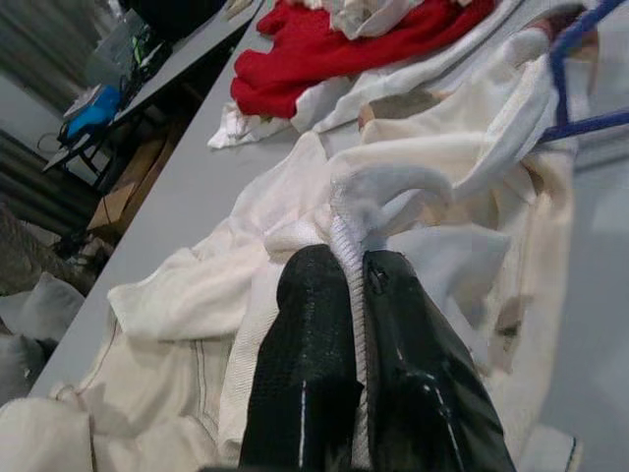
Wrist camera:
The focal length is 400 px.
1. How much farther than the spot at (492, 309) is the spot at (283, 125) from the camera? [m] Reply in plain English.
The spot at (283, 125) sits deeper in the scene than the spot at (492, 309), by 0.294 m.
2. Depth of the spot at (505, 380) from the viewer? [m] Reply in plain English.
The distance between the lens and the spot at (505, 380) is 0.183 m.
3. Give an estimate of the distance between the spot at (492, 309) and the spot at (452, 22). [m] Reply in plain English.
The distance from the spot at (492, 309) to the spot at (452, 22) is 0.290 m.
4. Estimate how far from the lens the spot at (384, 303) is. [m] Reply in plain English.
The distance from the camera to the spot at (384, 303) is 0.070 m.
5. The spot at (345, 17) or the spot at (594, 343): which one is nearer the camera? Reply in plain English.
The spot at (345, 17) and the spot at (594, 343) differ in depth, and the closer of them is the spot at (594, 343).
